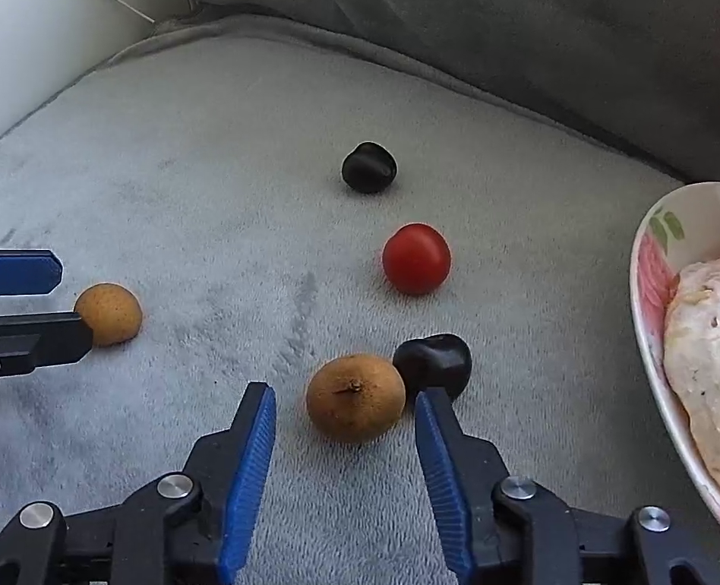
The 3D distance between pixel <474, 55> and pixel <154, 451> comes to 262 millimeters.
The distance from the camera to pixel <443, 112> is 251 millimeters.
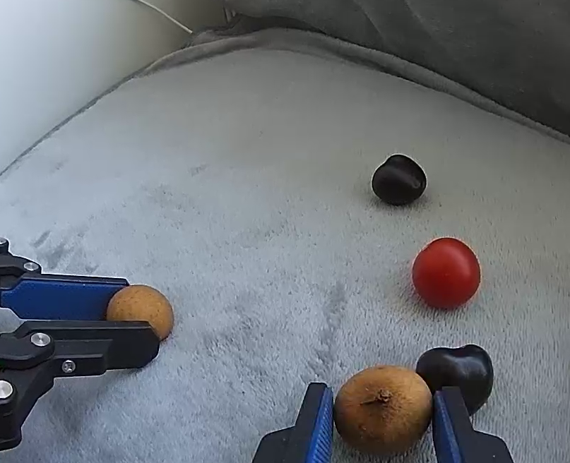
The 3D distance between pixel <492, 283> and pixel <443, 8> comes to 177 millimeters.
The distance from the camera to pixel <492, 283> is 155 millimeters.
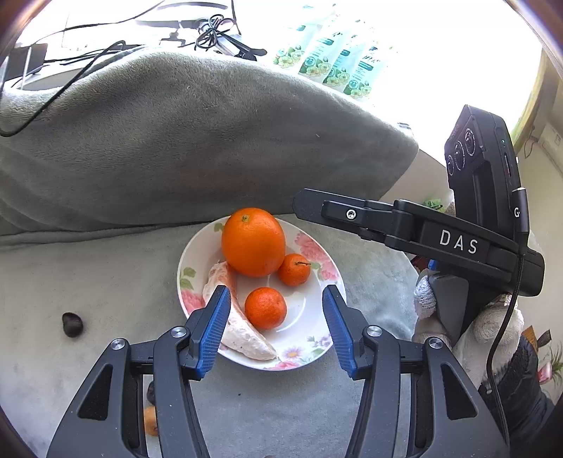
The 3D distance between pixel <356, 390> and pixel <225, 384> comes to 143 millimeters.
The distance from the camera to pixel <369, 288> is 295 millimeters.
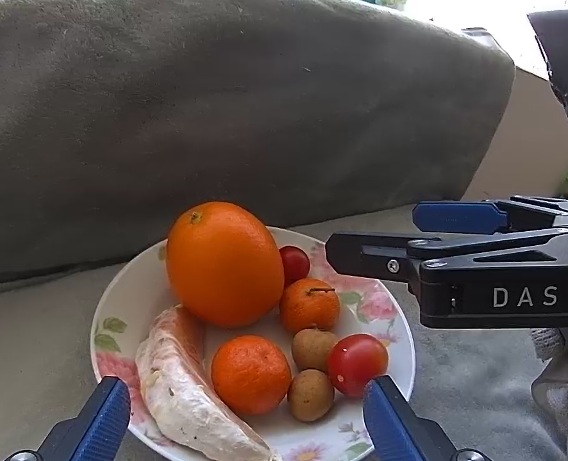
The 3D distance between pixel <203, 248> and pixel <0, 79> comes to 144 millimeters.
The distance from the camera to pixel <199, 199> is 276 millimeters.
